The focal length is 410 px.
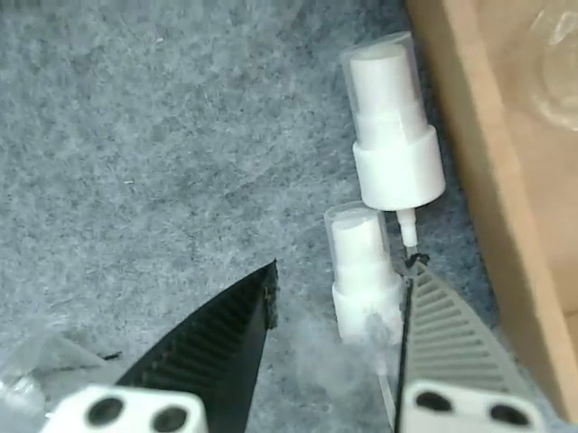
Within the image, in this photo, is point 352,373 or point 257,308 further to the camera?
point 352,373

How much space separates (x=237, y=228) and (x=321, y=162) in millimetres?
35

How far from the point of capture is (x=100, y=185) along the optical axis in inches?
5.27

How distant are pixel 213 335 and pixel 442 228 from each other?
7.6 centimetres

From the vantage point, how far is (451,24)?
0.073 meters

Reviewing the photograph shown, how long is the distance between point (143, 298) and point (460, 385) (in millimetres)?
109

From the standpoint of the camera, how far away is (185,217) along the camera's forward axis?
13.5 centimetres

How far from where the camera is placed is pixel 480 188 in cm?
9.8

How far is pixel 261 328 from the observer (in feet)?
0.393

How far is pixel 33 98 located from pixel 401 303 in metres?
0.128

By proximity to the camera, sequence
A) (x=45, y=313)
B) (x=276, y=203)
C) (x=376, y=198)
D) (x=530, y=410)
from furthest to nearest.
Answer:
(x=45, y=313), (x=276, y=203), (x=376, y=198), (x=530, y=410)

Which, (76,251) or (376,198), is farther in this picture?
(76,251)

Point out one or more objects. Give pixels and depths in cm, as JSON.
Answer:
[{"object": "box wall", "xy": [479, 134], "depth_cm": 8.1}]

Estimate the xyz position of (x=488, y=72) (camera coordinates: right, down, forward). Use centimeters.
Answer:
(3.6, -2.6, 7.5)

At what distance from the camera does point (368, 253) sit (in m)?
0.115

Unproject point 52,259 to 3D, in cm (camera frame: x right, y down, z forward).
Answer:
(-8.4, 1.5, 14.5)

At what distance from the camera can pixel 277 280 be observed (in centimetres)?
13.9

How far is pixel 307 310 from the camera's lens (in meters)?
0.142
